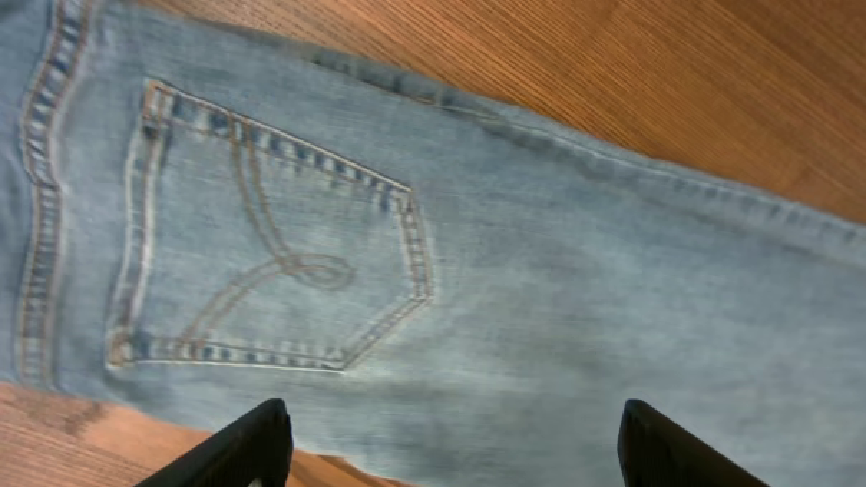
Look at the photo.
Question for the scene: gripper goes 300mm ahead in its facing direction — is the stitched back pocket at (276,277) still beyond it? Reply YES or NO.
NO.
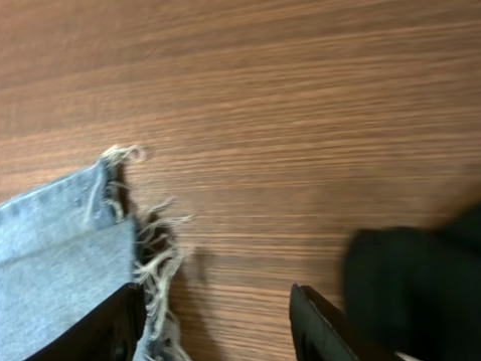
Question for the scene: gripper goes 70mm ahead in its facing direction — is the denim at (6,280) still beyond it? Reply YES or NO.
YES.
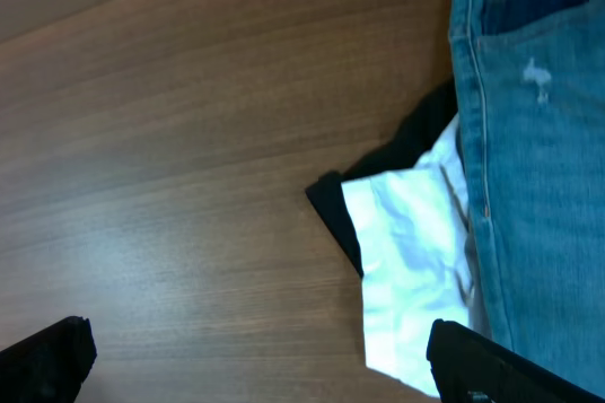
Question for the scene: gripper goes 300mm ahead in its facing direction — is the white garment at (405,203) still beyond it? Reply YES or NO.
NO.
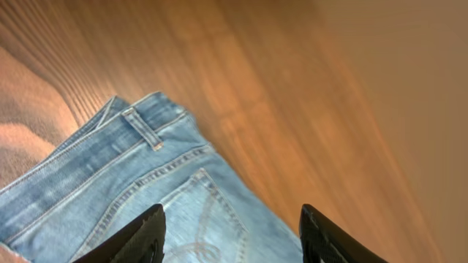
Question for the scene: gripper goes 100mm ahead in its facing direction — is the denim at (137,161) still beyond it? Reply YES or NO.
YES.
